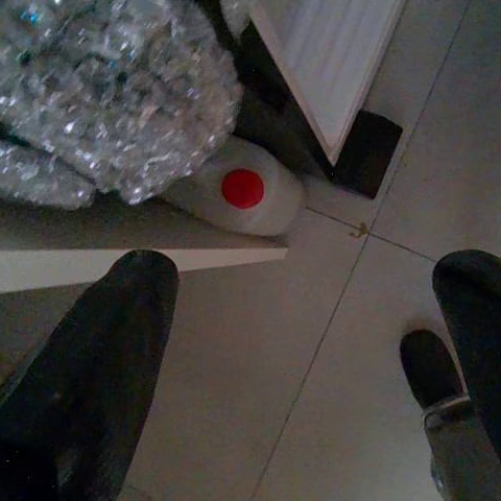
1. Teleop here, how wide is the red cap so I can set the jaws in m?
0.051
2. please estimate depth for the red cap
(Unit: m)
0.489
